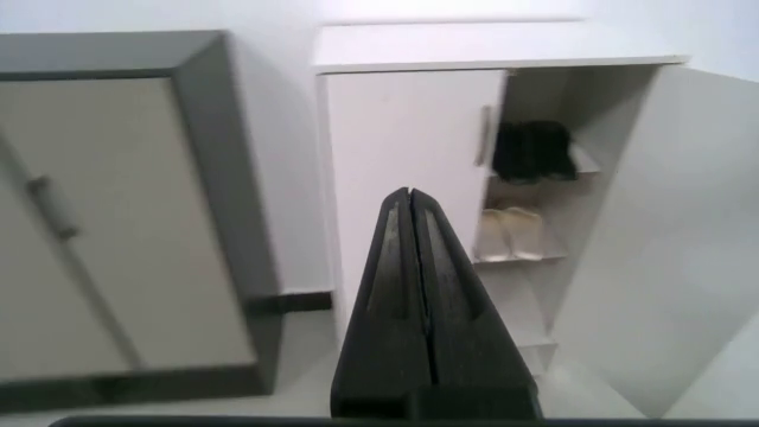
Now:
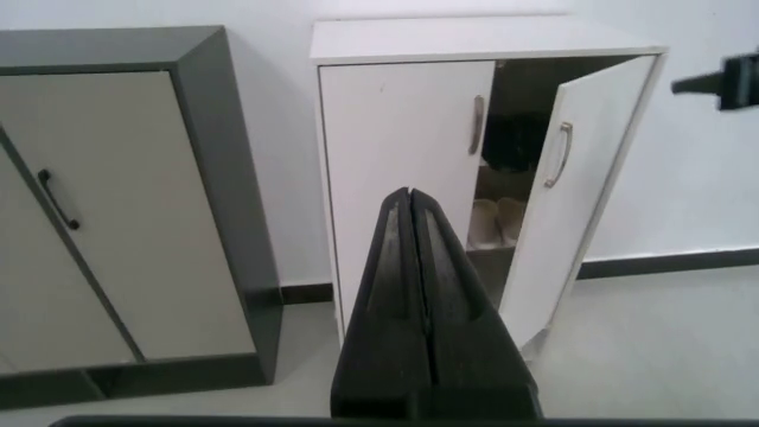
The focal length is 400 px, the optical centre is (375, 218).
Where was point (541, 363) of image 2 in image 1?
[549, 378]
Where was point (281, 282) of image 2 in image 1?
[282, 290]
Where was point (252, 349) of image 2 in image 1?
[251, 358]
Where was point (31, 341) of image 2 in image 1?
[28, 347]
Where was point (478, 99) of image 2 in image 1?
[485, 108]
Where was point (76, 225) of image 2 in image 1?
[72, 234]
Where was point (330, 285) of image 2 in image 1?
[332, 292]
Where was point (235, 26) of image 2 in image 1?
[238, 31]
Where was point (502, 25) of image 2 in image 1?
[512, 31]
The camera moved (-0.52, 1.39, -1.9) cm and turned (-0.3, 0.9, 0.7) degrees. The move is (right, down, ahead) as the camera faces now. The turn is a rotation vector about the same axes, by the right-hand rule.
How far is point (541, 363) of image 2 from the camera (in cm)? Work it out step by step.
Match in image 1: (549, 378)
Lens distortion: small
Without the rotation = (549, 378) rotated by (0.3, -0.9, -0.7) degrees = (543, 372)
Parallax in y = 372 − 363 = 9 px, too small to triangulate
Estimated depth ≈ 98.7 cm
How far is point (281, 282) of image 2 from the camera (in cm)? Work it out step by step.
Match in image 1: (282, 290)
Lens distortion: small
Without the rotation = (282, 290) rotated by (0.3, -0.9, -0.7) degrees = (276, 289)
Parallax in y = 289 − 282 = 7 px, too small to triangulate
Estimated depth ≈ 108.6 cm
